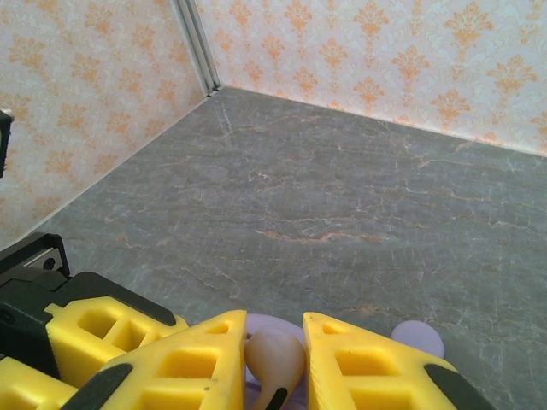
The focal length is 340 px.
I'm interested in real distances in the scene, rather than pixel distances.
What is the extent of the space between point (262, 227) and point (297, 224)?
1.96 inches

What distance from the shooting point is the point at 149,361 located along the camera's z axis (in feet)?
0.212

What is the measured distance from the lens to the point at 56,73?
1.964 feet

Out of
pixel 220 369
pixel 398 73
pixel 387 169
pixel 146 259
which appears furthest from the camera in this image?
pixel 398 73

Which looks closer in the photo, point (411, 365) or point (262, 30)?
point (411, 365)

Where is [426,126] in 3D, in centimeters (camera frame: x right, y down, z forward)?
(26.8, -13.5, 59.4)

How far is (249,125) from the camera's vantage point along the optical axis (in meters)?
0.678

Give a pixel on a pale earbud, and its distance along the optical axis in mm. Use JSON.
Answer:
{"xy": [273, 359], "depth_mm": 87}

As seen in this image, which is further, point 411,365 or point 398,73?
point 398,73

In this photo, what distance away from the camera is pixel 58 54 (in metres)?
0.590

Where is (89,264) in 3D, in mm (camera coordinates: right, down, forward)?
(-282, 93, 498)

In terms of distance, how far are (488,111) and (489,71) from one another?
0.064 m

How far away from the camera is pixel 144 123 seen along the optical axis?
2.534ft

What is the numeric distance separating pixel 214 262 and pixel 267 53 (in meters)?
0.475

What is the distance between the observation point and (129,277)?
467 millimetres

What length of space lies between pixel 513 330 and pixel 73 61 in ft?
2.556

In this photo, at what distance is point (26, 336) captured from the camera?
105mm

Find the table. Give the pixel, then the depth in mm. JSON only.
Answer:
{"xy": [342, 196], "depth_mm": 498}

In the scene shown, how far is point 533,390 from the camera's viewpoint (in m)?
0.296
